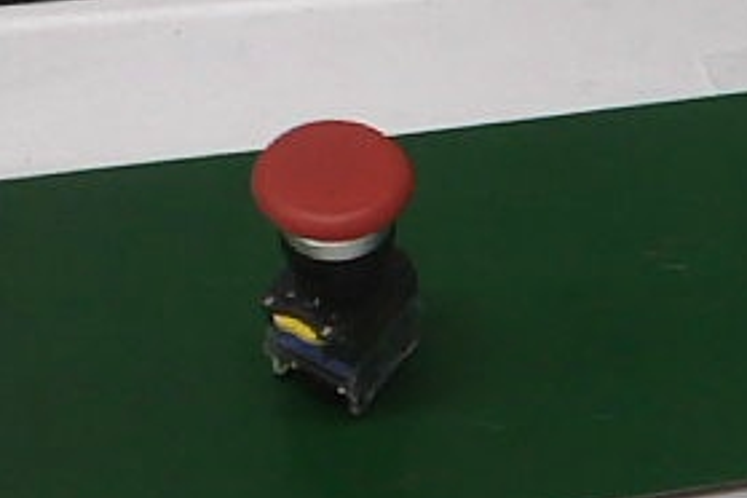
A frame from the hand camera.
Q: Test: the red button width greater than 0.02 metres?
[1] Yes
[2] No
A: 1
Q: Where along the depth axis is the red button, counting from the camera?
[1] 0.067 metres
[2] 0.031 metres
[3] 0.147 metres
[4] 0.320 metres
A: 4
